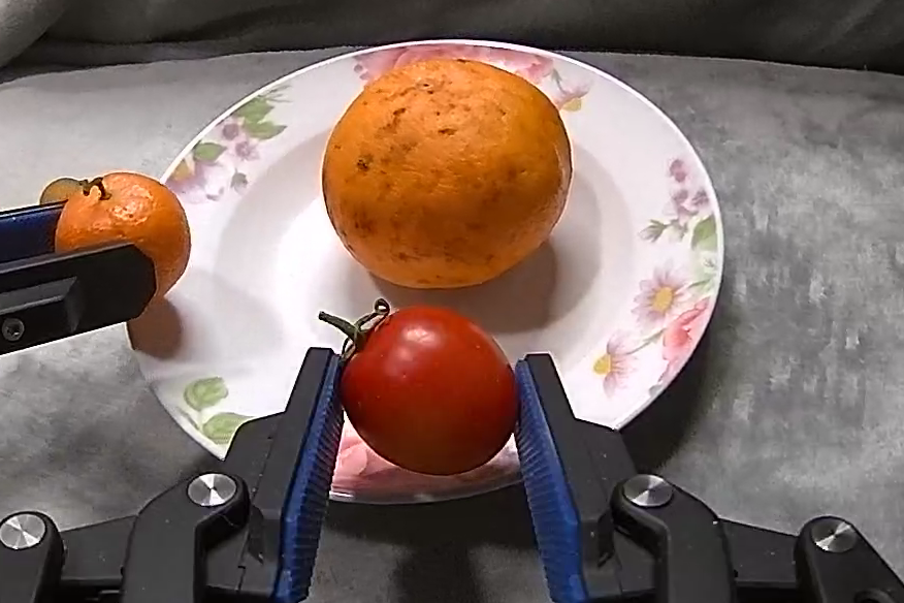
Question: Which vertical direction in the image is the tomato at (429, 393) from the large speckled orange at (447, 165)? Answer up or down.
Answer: Down

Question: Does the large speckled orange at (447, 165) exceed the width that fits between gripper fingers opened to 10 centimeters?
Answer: Nope

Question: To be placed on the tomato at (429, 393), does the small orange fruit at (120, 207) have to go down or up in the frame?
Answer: Down

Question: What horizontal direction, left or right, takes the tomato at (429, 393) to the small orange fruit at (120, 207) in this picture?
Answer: Left

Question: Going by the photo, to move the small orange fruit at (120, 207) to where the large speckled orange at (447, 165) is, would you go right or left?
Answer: Right

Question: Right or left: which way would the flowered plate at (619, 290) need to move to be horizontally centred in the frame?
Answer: Left

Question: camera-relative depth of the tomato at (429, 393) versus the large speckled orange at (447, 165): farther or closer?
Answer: Closer

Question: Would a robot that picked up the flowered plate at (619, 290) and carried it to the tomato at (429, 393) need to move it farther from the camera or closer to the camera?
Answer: Closer

